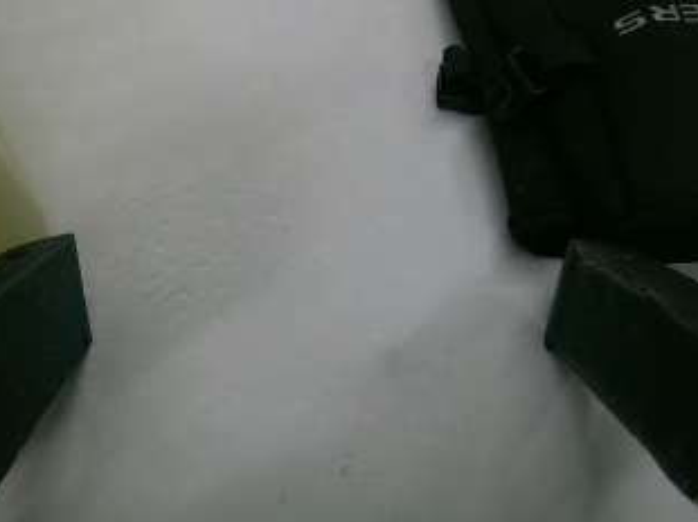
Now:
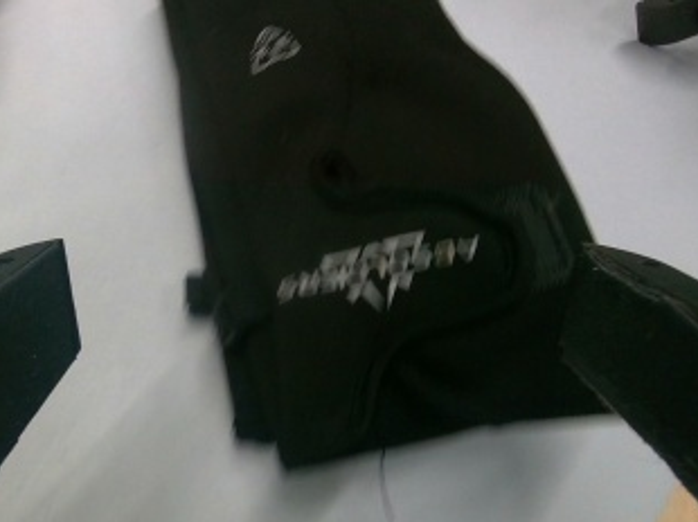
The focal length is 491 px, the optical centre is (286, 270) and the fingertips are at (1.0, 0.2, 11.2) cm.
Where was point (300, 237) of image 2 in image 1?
out of view
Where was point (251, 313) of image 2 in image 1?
[576, 53]
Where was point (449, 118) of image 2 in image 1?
out of view
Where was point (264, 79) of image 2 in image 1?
out of view
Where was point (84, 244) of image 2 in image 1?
[309, 24]
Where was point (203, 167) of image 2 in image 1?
out of view
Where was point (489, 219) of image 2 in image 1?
out of view
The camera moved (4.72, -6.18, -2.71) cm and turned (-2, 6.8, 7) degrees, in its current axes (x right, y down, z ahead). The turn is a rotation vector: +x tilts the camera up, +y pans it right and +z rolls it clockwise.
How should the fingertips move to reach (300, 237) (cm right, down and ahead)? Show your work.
In image 1: out of view, so can't triangulate
Depth by eye: about 13.0 cm
Right of the camera = (x - centre x) * depth / focal length = (300 - 286) * 13.0 / 491 = 0.4 cm
Down from the camera = (y - centre y) * depth / focal length = (237 - 270) * 13.0 / 491 = -0.9 cm
From the fingertips = (right, down, depth) - fingertips = (0.4, -0.9, 13.0) - (1.0, 0.2, 11.2) = (-0.6, -1.1, 1.8) cm
Is that point where the fingertips would close? no
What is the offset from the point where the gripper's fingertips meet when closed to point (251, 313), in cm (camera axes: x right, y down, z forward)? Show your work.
In image 1: (576, 53)
Lens distortion: small
Corrected for the turn = (576, 53) rotated by (2, -6.8, -7) degrees = (479, 16)
Shift in y = 16 - 313 = -297 px
Pixels from centre = 16 - 270 = -254 px
Depth = (focal length * move down - pixels from centre * move ahead) / shift = (491 * (-6.18) - (-254) * (-2.71)) / (-297) = (-3034.38 - 688.34) / (-297) = -3722.72 / (-297) = 12.5 cm
Right of the camera = (x - centre x) * depth / focal length = (251 - 286) * 12.5 / 491 = -0.9 cm
Down from the camera = (y - centre y) * depth / focal length = (313 - 270) * 12.5 / 491 = 1.1 cm
From the fingertips = (right, down, depth) - fingertips = (-0.9, 1.1, 12.5) - (1.0, 0.2, 11.2) = (-1.9, 0.9, 1.3) cm
Is that point where the fingertips would close? maybe
